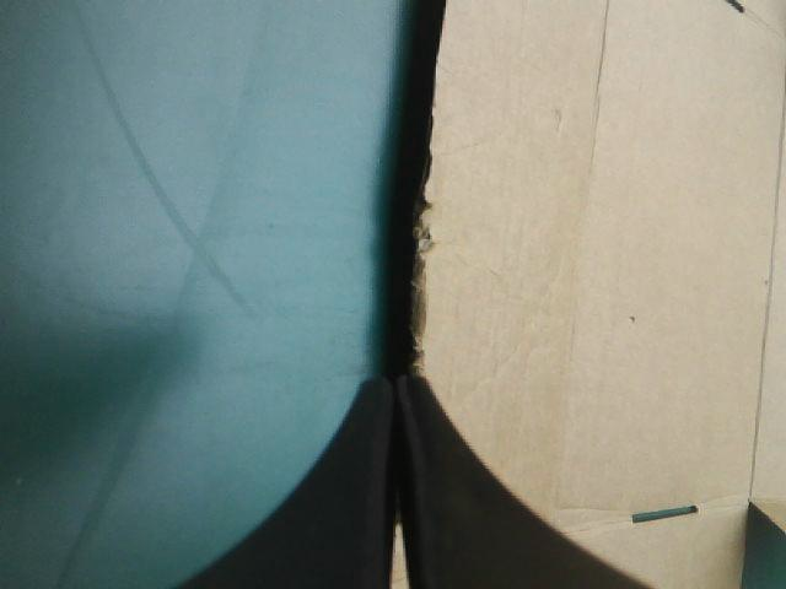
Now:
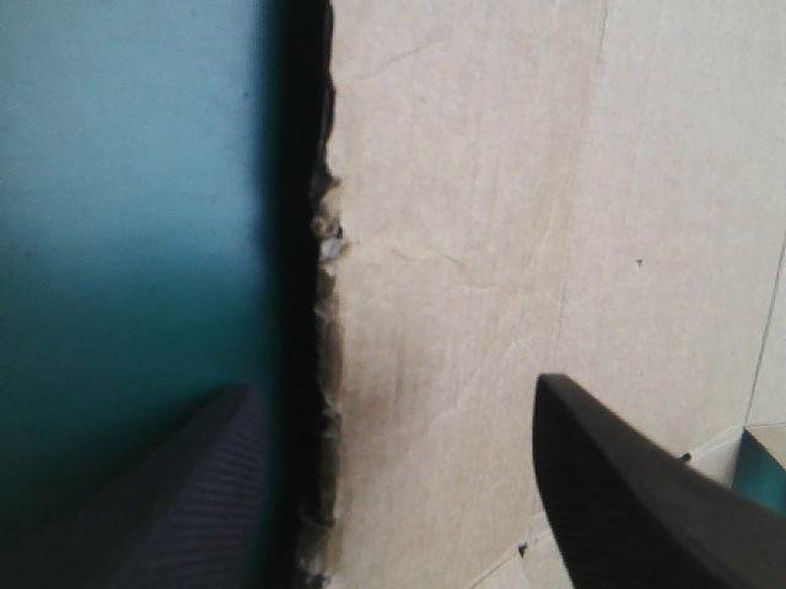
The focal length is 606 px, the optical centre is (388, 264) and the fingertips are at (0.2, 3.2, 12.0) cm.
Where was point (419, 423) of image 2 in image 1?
[472, 379]
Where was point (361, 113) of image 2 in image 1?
[444, 173]
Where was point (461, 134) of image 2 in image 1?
[499, 196]
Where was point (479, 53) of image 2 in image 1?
[511, 152]
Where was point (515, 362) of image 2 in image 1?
[537, 363]
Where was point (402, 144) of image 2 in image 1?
[465, 194]
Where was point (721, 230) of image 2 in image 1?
[701, 310]
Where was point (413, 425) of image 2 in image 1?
[468, 378]
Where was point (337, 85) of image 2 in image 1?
[432, 155]
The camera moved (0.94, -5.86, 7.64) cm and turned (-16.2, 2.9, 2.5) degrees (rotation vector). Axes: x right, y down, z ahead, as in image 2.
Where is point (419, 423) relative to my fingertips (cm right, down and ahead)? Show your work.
In image 1: (472, 379)
Lens distortion: small
Without the rotation = (472, 379) rotated by (16.2, -2.9, -2.5) degrees = (441, 203)
Shift in y = 203 - 423 = -220 px
Pixels from centre = 203 - 264 = -61 px
Depth = (focal length · move down - pixels from centre · move ahead) / shift = (606 · (-5.86) - (-61) · 7.64) / (-220) = (-3551.16 - (-466.04)) / (-220) = -3085.12 / (-220) = 14.0 cm
Right of the camera = (x - centre x) · depth / focal length = (419 - 388) · 14.0 / 606 = 0.7 cm
Down from the camera = (y - centre y) · depth / focal length = (423 - 264) · 14.0 / 606 = 3.7 cm
From the fingertips = (right, down, depth) - fingertips = (0.7, 3.7, 14.0) - (0.2, 3.2, 12.0) = (0.5, 0.5, 2.0) cm
Between the fingers? no
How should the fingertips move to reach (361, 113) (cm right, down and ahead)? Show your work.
In image 1: (444, 173)
Lens distortion: small
Without the rotation = (444, 173) rotated by (16.2, -2.9, -2.5) degrees = (408, -17)
Shift in y = -17 - 113 = -130 px
Pixels from centre = -17 - 264 = -281 px
Depth = (focal length · move down - pixels from centre · move ahead) / shift = (606 · (-5.86) - (-281) · 7.64) / (-130) = (-3551.16 - (-2146.84)) / (-130) = -1404.32 / (-130) = 10.8 cm
Right of the camera = (x - centre x) · depth / focal length = (361 - 388) · 10.8 / 606 = -0.5 cm
Down from the camera = (y - centre y) · depth / focal length = (113 - 264) · 10.8 / 606 = -2.7 cm
From the fingertips = (right, down, depth) - fingertips = (-0.5, -2.7, 10.8) - (0.2, 3.2, 12.0) = (-0.7, -5.9, -1.2) cm
Between the fingers? no
